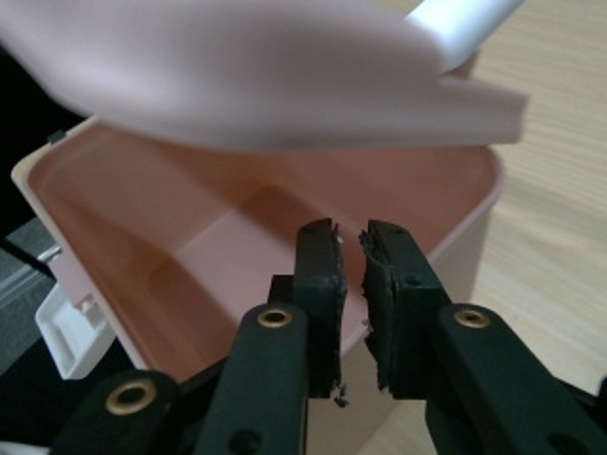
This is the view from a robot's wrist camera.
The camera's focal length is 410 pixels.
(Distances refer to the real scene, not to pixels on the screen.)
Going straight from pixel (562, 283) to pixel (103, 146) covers 30.4 centimetres.
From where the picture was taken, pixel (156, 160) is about 29.1 centimetres away.
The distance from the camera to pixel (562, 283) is 25.7 centimetres.
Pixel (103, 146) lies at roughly 26.2 centimetres from the camera.
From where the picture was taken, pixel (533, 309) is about 25.0 centimetres away.
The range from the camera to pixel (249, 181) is 35.8 centimetres.
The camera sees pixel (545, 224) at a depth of 28.6 centimetres.
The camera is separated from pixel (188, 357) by 27.9 centimetres.
